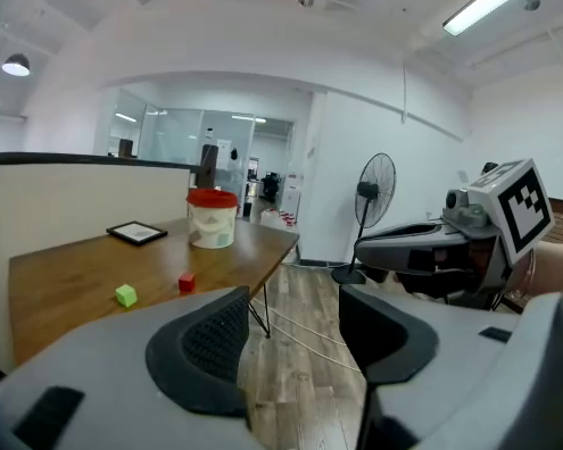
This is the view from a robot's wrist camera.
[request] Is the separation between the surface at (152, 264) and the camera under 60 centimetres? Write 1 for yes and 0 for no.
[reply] 1
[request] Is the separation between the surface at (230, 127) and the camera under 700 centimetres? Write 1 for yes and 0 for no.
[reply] 1
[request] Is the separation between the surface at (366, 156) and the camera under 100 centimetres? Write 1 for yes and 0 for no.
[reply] 0
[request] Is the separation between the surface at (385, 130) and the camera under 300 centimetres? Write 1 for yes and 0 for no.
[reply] 1
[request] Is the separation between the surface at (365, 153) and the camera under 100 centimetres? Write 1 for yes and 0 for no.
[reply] 0
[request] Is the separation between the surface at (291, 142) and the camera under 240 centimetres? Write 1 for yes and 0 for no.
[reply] 0
